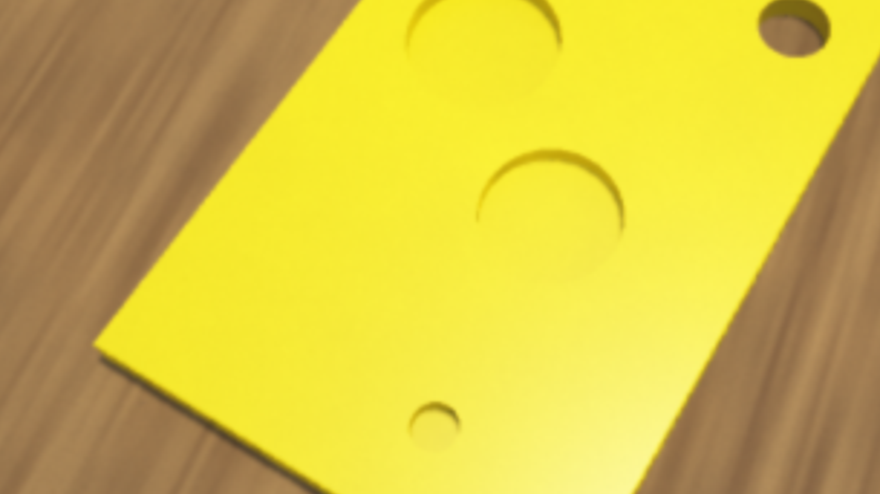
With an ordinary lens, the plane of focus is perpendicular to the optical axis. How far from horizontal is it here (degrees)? 23°
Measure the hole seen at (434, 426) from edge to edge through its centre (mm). 11 millimeters
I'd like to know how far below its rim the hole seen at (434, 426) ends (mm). 5 millimeters
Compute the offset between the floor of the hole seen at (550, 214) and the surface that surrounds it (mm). 6 millimeters
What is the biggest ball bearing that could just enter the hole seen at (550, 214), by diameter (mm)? 35 millimeters
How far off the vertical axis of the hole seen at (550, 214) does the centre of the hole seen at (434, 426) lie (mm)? 56 millimeters
